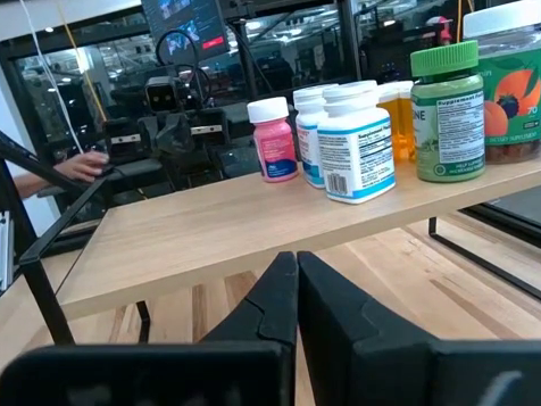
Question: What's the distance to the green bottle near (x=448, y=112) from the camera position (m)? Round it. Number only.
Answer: 0.26

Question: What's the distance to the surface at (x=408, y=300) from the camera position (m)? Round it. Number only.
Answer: 0.39

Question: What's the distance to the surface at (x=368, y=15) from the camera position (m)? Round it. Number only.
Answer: 3.34

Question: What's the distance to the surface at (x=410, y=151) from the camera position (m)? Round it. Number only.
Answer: 0.34

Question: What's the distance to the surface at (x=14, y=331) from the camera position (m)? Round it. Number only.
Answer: 0.47

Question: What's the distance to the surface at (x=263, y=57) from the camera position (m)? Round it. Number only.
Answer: 3.51

